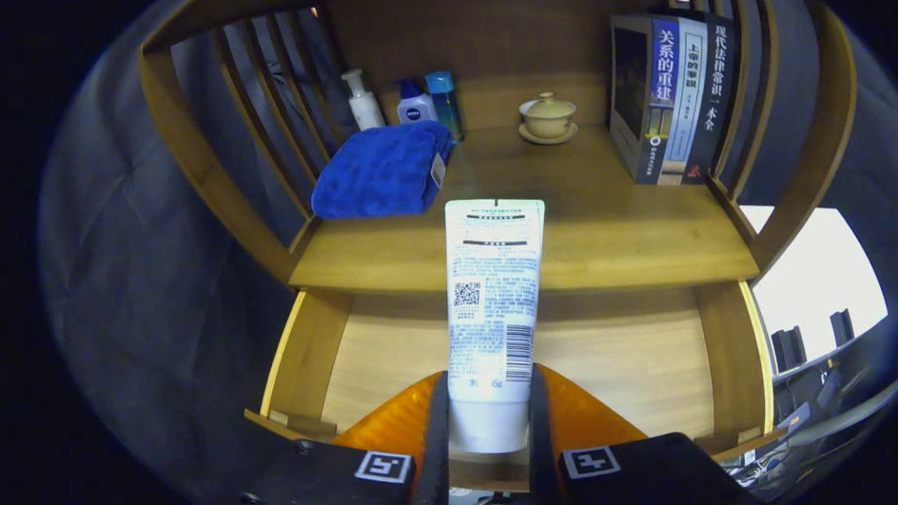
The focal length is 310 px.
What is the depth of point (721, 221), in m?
0.290
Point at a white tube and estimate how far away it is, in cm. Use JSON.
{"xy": [493, 315], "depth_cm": 11.9}
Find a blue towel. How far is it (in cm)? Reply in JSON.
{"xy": [381, 172], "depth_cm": 35.4}
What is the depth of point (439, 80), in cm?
38.2
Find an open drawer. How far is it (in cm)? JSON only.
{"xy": [634, 353], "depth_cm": 32.4}
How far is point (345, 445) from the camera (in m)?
0.070
